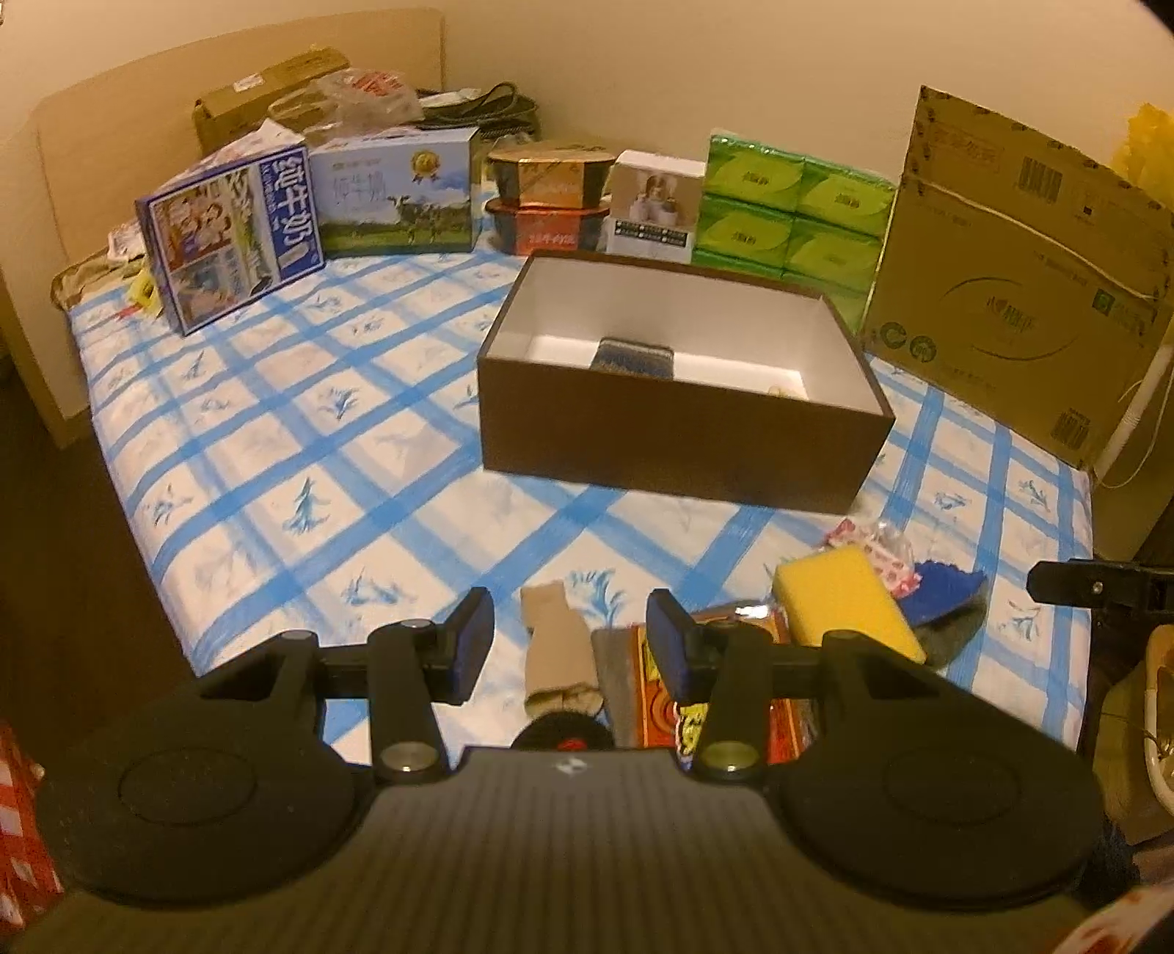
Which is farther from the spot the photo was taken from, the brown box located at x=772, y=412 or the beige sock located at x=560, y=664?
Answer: The brown box is farther.
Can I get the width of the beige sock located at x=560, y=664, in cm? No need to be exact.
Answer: Looks like 4 centimetres.
